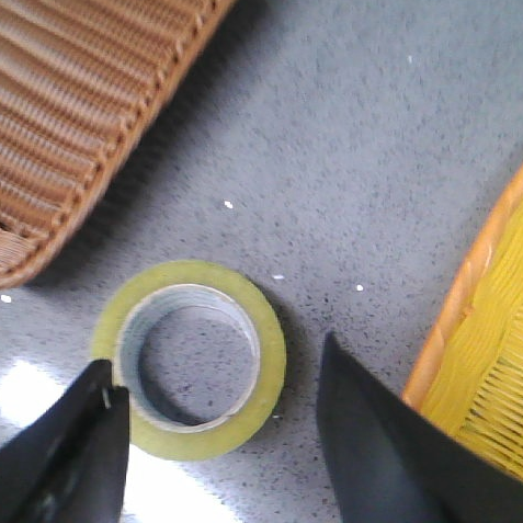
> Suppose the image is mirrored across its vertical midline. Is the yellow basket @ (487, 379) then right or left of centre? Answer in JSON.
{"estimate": "left"}
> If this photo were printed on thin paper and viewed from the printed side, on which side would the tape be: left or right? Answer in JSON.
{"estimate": "left"}
